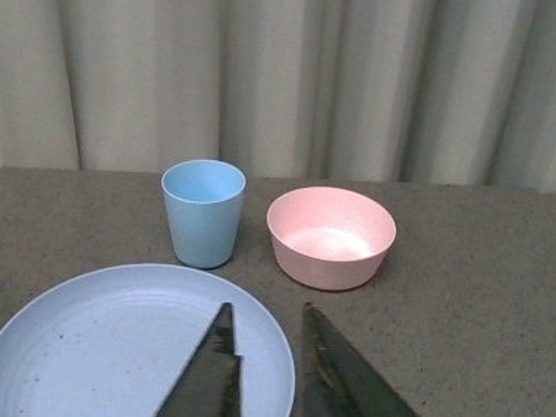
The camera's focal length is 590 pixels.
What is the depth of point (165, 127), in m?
0.69
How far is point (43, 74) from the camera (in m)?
0.66
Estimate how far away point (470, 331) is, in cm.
48.7
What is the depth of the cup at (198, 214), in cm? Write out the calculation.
True size ≈ 6.5 cm
Edge pixels: (167, 214), (239, 214)
Size in the image = 239 - 167 = 72 px
Distance = focal length · true size / size in the image = 590 · 6.5 / 72 = 53.3 cm
